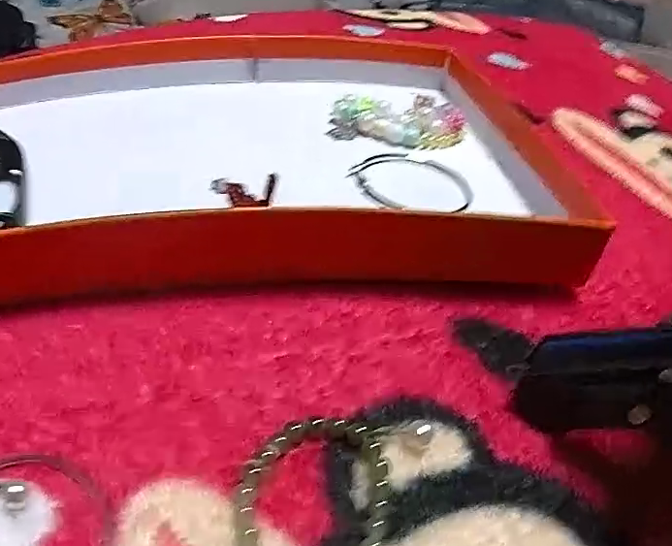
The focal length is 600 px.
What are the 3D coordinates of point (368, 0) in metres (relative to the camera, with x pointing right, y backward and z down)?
(0.144, -2.005, -1.005)

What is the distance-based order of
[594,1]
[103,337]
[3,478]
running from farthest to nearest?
[594,1] → [103,337] → [3,478]

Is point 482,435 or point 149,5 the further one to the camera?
point 149,5

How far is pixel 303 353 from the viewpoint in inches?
7.83

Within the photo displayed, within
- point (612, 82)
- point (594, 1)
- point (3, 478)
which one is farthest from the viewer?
point (594, 1)

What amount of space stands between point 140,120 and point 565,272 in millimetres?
240

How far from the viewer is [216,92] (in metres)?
0.364

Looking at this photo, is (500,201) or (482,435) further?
(500,201)

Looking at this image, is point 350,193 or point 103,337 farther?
point 350,193

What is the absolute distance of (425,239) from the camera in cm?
22.1

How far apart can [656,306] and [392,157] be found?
0.151 m

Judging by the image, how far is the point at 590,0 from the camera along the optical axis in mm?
2161

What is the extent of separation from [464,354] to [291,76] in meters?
0.247

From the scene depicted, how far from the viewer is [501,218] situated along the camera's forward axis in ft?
0.719

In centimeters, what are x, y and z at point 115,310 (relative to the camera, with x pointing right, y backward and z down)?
(-8.0, -20.7, 1.1)

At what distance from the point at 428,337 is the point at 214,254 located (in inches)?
3.20

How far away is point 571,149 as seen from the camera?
1.222 feet

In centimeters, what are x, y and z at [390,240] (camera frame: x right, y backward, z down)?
(2.0, -22.0, -1.2)

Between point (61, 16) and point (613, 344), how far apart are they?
1.820 meters

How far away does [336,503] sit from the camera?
0.156 metres

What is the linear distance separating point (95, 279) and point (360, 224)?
0.098 meters

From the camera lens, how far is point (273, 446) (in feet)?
0.550

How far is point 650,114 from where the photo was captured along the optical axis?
475mm
